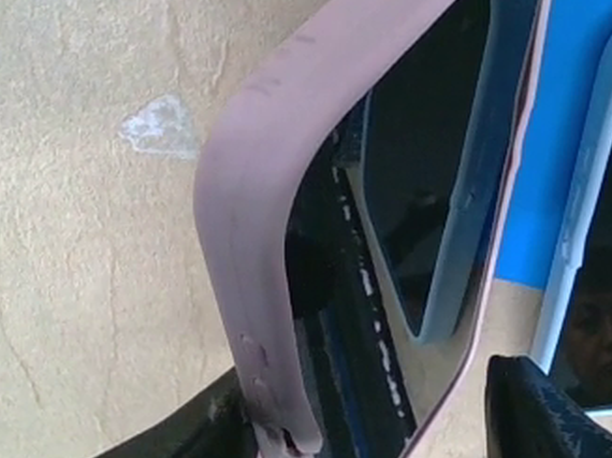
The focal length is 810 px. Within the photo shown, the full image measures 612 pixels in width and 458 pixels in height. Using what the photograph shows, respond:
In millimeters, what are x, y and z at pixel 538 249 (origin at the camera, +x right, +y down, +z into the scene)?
(57, 5, 191)

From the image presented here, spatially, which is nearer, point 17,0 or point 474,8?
point 474,8

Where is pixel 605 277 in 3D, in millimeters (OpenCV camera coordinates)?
(74, 12, 191)

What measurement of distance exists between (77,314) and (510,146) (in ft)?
0.426

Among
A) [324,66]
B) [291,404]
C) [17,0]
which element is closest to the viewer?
[324,66]

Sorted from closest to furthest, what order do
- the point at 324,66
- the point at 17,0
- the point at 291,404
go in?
1. the point at 324,66
2. the point at 291,404
3. the point at 17,0

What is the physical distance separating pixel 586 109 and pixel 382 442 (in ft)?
0.258

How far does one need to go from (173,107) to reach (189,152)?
0.040ft

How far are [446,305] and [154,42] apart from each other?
0.078 meters

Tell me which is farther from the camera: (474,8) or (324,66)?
(474,8)

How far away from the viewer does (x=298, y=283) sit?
0.359ft

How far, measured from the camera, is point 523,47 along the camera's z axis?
0.132m

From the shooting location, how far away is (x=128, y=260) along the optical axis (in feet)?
0.684

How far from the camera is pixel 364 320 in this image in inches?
5.20

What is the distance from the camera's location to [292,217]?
10.1 cm

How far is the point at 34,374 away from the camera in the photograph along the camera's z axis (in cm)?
23.8

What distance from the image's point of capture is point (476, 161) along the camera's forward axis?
140 mm

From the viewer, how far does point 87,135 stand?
0.599ft

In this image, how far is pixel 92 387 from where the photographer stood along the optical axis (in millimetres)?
243

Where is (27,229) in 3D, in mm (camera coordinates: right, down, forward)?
(-64, 0, 200)

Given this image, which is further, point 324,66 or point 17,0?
point 17,0

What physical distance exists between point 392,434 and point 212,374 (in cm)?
9.9

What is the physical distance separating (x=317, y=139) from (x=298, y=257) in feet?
0.057
